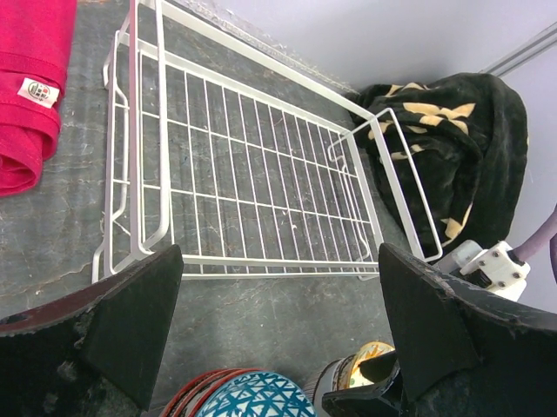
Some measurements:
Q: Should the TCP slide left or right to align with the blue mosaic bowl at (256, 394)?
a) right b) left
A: b
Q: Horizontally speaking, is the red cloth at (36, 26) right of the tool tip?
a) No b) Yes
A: a
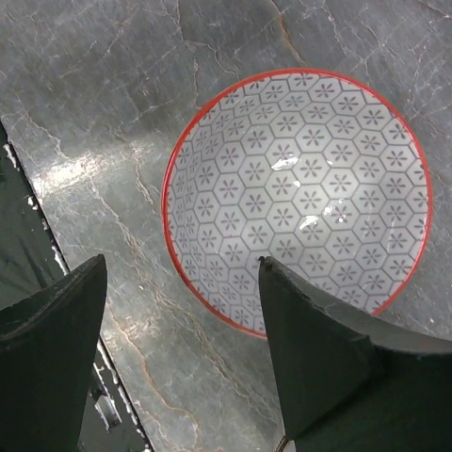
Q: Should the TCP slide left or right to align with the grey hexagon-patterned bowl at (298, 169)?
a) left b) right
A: b
